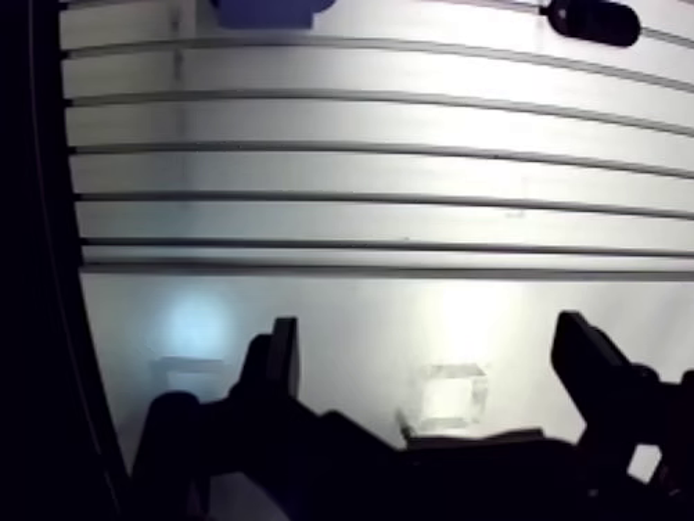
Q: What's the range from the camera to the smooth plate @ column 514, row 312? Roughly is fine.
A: around 57 centimetres
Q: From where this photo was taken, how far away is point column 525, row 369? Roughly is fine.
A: around 60 centimetres
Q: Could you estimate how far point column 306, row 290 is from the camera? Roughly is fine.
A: around 54 centimetres
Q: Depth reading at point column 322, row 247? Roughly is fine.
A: around 54 centimetres
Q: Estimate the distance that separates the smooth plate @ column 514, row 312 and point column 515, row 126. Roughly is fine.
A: around 20 centimetres
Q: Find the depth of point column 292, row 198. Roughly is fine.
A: around 52 centimetres
